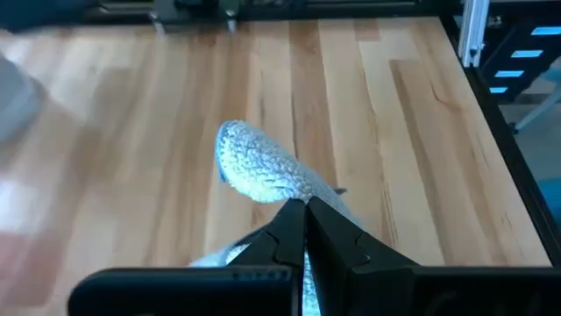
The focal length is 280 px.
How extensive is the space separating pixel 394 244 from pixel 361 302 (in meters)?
0.234

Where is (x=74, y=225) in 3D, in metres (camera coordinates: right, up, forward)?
(-0.206, -0.063, 0.277)

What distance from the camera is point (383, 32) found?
409mm

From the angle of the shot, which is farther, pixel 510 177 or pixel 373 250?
pixel 510 177

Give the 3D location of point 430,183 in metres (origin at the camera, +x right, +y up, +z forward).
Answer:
(0.154, -0.024, 0.293)

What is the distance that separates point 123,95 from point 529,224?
0.471 meters

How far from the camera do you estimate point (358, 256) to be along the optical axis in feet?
0.203

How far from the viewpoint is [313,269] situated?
8.9 centimetres

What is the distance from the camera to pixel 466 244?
0.860 feet

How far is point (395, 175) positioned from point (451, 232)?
0.073 metres

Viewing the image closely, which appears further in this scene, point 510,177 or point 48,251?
point 510,177

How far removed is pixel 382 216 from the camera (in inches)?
10.90

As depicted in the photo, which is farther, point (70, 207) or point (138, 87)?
point (138, 87)

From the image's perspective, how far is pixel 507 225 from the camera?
0.885ft

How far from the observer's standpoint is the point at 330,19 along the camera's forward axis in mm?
425

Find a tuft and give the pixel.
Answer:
[255, 162]

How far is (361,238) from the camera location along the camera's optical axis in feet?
0.231

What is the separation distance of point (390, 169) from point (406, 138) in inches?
1.86
